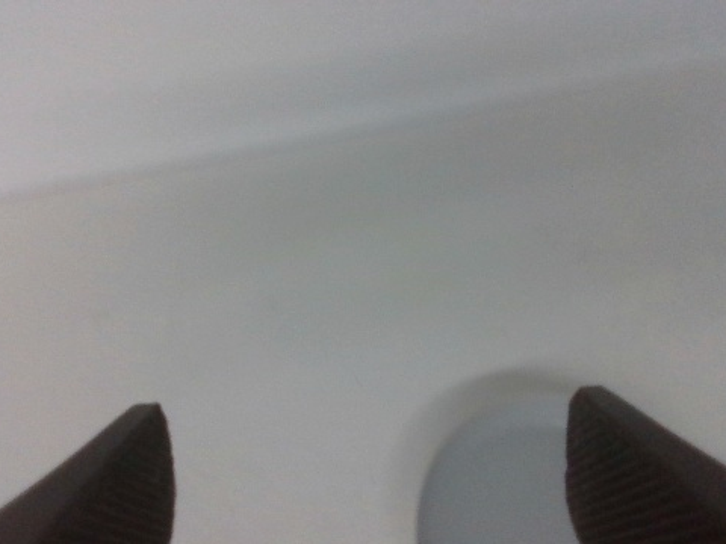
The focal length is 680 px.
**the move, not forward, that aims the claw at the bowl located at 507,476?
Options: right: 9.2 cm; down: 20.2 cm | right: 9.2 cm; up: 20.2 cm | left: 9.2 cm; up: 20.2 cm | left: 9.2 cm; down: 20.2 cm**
right: 9.2 cm; down: 20.2 cm

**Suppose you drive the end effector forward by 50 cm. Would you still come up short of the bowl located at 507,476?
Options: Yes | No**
No

